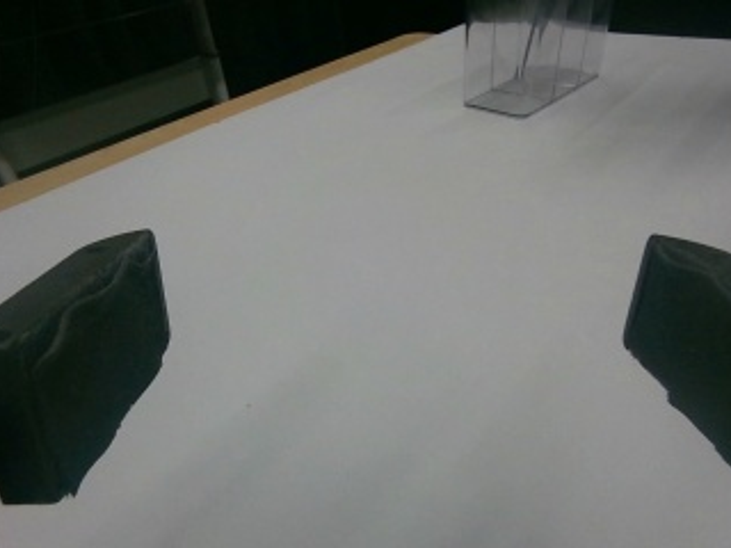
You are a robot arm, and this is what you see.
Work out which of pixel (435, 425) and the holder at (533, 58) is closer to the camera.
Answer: Pixel (435, 425)
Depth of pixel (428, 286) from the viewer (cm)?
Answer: 23.6 centimeters
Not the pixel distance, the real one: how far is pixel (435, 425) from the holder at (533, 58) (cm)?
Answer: 30.4 centimeters
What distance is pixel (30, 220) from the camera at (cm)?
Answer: 32.3 centimeters
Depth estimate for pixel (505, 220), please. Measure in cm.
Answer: 27.7 centimeters
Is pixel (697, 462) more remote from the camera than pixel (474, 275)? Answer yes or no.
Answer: No
